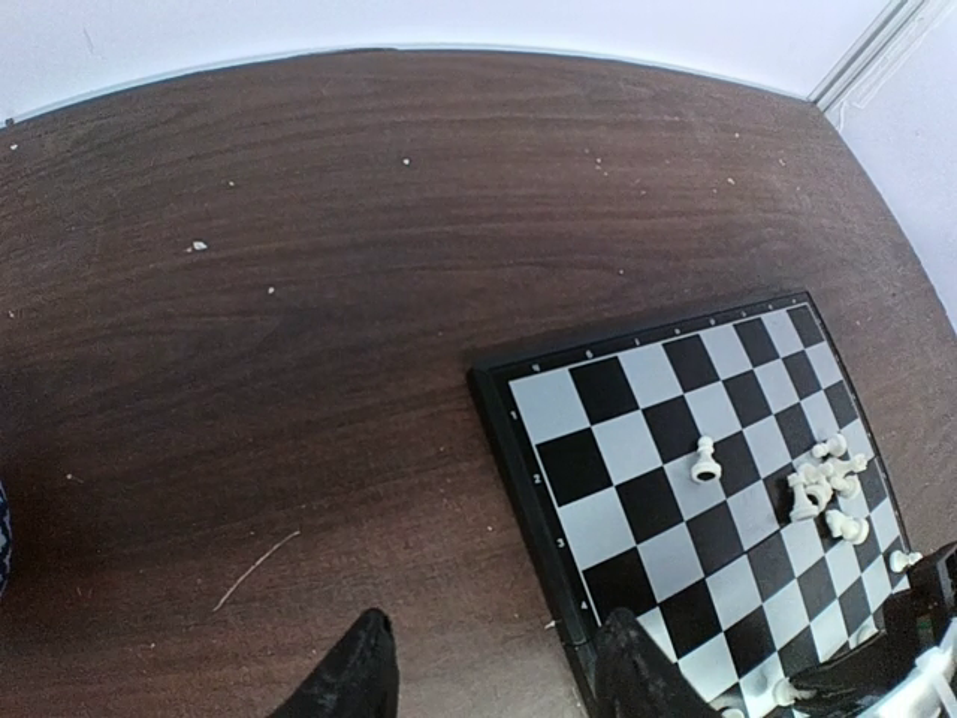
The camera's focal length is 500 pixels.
claw tip to the white pawn located at column 845, row 527 distance:
0.275 metres.
claw tip to the board located at column 749, row 597 distance:
0.207 metres.
claw tip to the small pawn located at column 835, row 445 distance:
0.284 metres.
